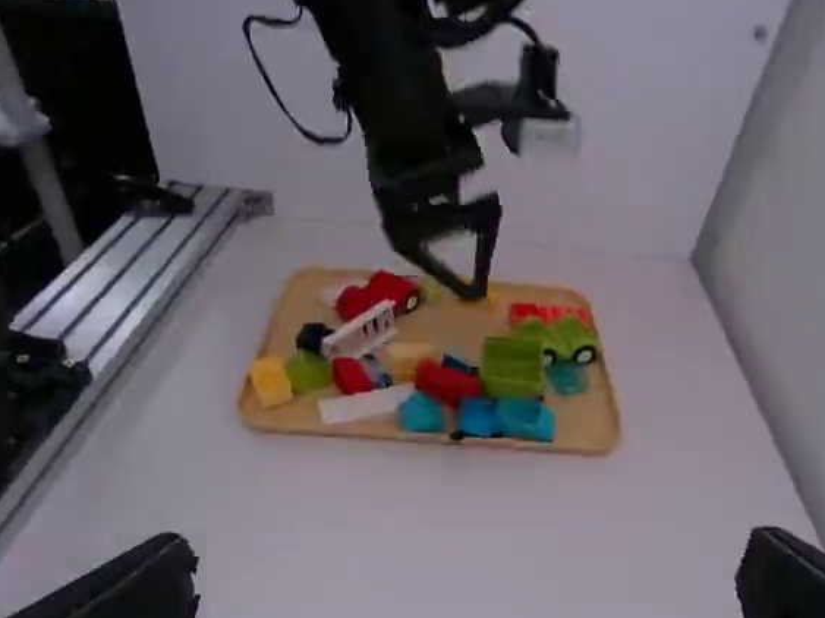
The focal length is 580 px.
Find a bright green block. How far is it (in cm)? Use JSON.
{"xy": [306, 368], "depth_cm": 57.2}
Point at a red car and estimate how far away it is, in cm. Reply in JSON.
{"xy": [384, 286], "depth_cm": 68.2}
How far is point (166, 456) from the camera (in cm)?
51.0
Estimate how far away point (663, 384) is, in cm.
64.9
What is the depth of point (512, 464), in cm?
54.0
